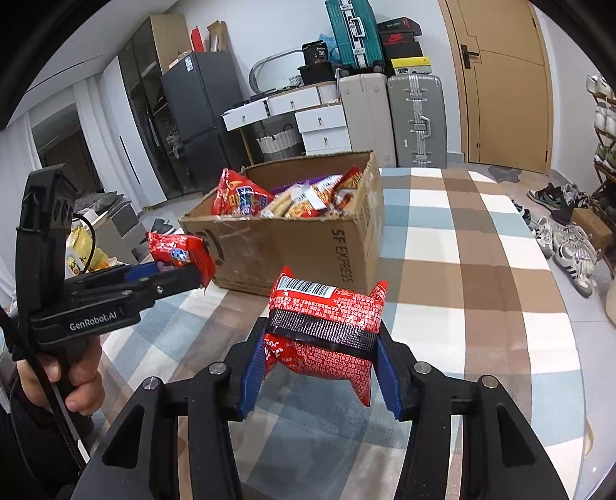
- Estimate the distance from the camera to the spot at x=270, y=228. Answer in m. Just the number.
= 0.174
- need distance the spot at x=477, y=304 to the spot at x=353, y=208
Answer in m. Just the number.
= 0.146
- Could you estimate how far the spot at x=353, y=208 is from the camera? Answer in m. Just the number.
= 0.153
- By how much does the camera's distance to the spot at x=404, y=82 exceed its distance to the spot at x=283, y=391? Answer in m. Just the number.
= 0.862
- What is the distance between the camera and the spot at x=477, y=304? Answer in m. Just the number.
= 0.180
